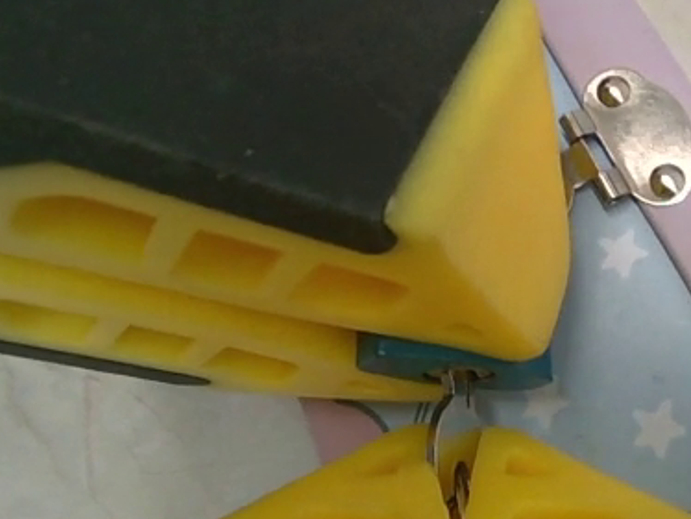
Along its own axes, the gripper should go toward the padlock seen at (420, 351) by 5 millimeters left and 18 millimeters up.
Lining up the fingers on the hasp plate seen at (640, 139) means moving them 27 millimeters right and 33 millimeters up.
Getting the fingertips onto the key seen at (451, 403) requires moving 1 millimeter left, 7 millimeters up and 4 millimeters forward.
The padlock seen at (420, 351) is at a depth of 86 millimeters.
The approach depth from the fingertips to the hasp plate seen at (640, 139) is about 32 millimeters.
